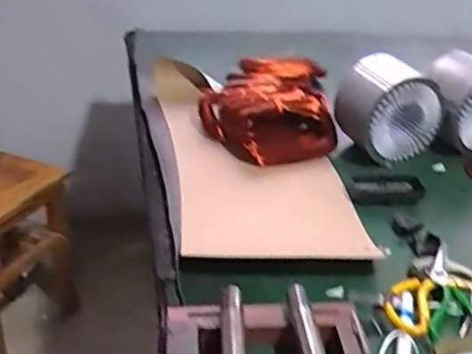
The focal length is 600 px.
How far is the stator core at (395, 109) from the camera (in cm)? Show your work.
Endpoints: (342, 80), (433, 140)
Physical span: about 18.6 cm
Apparent span = sqrt((433 - 342)^2 + (140 - 80)^2) = 109 px
Depth = focal length * physical span / apparent span = 600 * 18.6 / 109 = 102.4 cm
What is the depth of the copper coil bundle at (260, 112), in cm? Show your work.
Endpoints: (198, 114), (331, 114)
Physical span: about 24.5 cm
Apparent span = 331 - 198 = 133 px
Depth = focal length * physical span / apparent span = 600 * 24.5 / 133 = 110.5 cm
